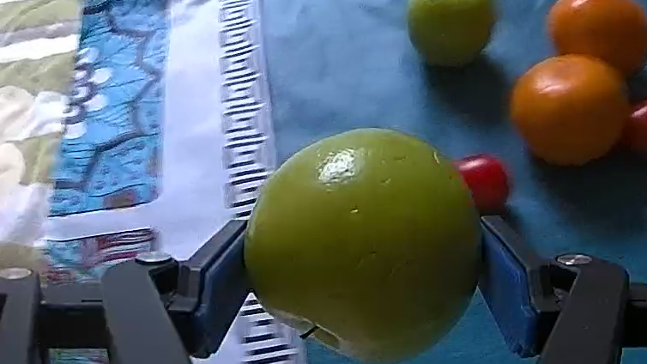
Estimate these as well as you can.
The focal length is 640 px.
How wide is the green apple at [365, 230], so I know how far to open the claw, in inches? I'd estimate 1.9in.
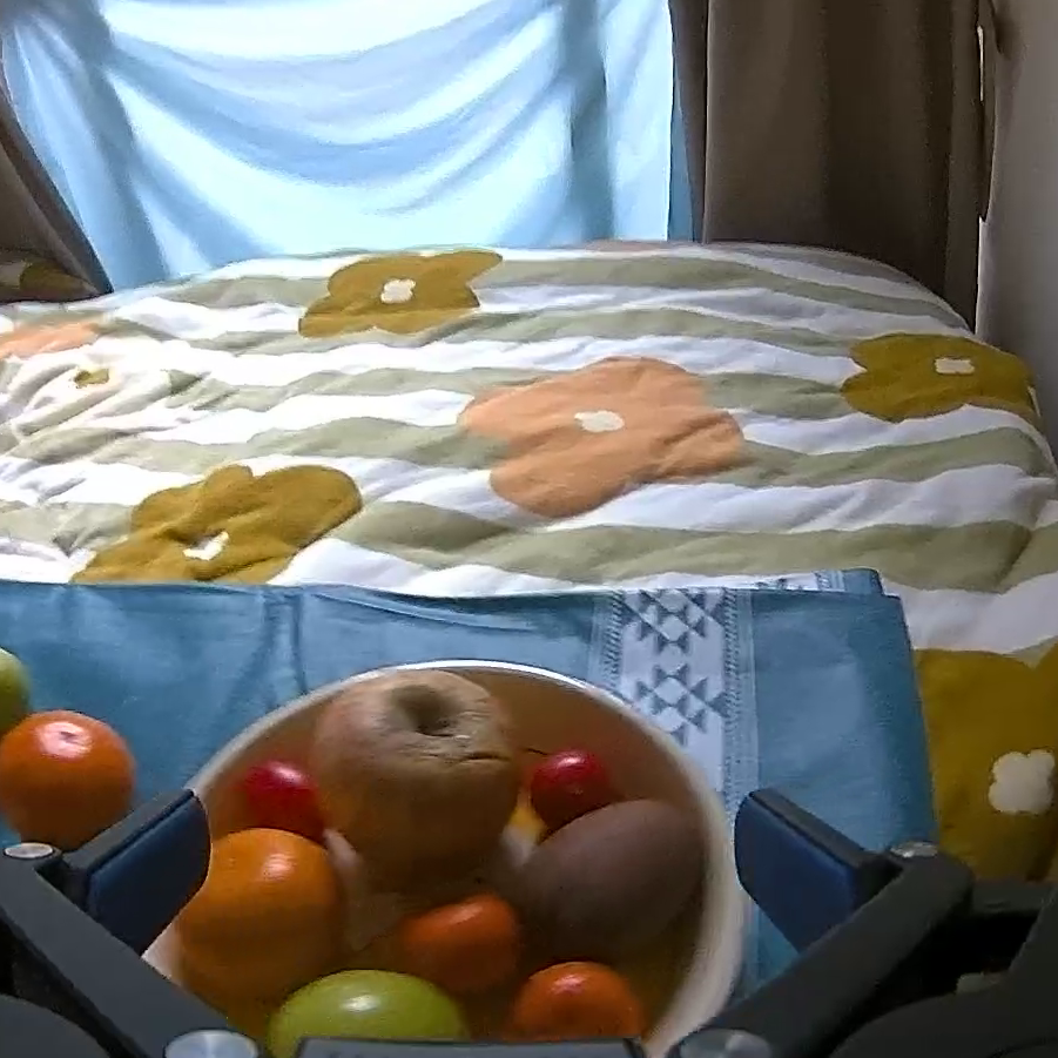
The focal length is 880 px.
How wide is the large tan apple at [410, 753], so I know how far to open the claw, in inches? I'd estimate 2.6in.
